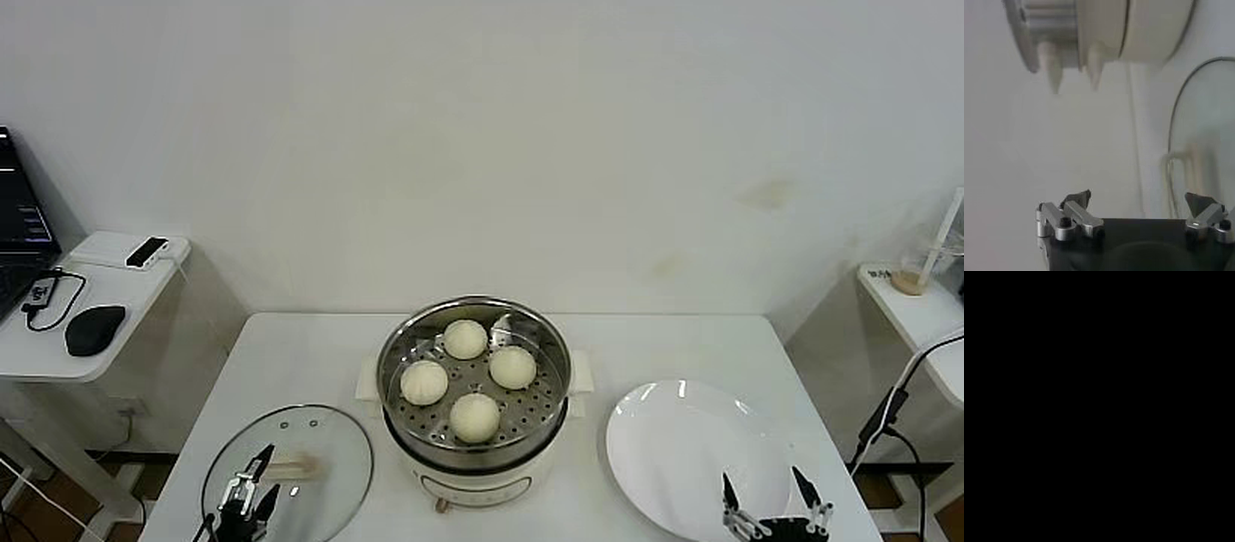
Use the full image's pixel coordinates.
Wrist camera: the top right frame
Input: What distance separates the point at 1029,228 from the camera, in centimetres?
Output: I'd estimate 64 centimetres.
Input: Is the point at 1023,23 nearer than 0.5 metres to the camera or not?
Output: Yes
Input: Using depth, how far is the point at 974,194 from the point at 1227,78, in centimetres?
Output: roughly 64 centimetres
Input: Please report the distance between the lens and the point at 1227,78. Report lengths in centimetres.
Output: Maybe 24 centimetres.
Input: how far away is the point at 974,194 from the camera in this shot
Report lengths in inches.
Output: The camera is 26 inches from the point at 974,194.
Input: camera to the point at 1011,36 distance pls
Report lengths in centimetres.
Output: It's 67 centimetres away.
